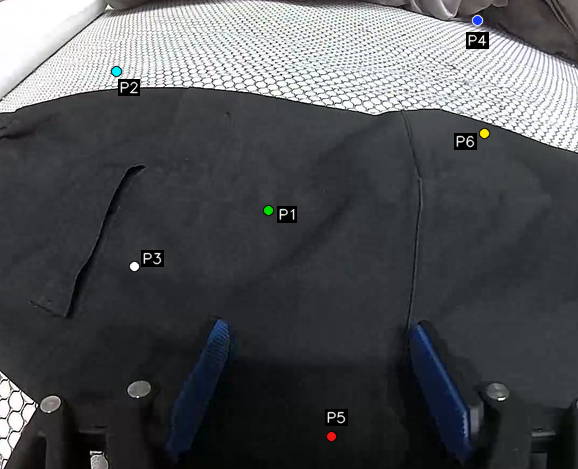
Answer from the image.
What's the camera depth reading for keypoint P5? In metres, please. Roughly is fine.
0.10 meters

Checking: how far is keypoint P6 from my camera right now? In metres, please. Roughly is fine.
0.22 meters

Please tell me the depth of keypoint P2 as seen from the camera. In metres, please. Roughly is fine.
0.34 meters

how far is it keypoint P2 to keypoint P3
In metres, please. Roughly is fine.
0.32 meters

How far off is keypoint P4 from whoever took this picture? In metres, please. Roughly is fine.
0.50 meters

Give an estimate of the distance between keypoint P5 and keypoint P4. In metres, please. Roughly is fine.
0.77 meters

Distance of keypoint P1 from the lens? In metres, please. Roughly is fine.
0.17 meters

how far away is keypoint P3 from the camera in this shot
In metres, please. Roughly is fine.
0.15 meters

